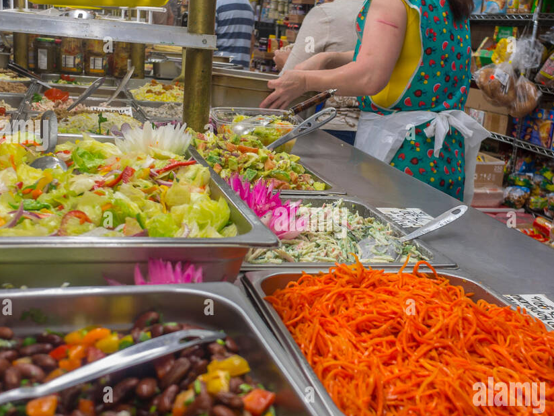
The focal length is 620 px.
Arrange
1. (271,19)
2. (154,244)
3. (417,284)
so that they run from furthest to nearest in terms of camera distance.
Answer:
(271,19), (417,284), (154,244)

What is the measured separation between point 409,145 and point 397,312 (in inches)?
79.8

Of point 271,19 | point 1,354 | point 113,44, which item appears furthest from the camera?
point 271,19

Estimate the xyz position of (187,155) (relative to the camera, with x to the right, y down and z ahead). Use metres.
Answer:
(-0.31, -0.18, 2.19)

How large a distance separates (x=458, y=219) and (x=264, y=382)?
1596 mm

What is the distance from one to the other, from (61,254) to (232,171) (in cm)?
126

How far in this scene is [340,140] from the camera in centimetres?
396

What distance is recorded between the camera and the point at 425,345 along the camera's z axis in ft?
4.35

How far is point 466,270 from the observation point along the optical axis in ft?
5.98

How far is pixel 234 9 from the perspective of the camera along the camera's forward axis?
6587mm

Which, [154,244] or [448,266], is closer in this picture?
[154,244]

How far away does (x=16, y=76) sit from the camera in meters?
4.35

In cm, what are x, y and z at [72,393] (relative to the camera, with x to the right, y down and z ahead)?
(-29, 27, 89)

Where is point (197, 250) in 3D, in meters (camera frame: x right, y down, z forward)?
(-0.17, 0.09, 1.31)

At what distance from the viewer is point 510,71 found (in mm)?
5354

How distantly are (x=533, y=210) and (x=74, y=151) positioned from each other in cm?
450

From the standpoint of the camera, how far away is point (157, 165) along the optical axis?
6.31ft

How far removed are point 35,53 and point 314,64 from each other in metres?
2.22

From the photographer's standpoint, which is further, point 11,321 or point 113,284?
point 113,284

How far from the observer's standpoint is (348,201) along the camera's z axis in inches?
94.2

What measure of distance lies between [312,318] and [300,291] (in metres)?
0.12

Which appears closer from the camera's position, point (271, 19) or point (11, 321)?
point (11, 321)

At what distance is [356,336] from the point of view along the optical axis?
1372 millimetres
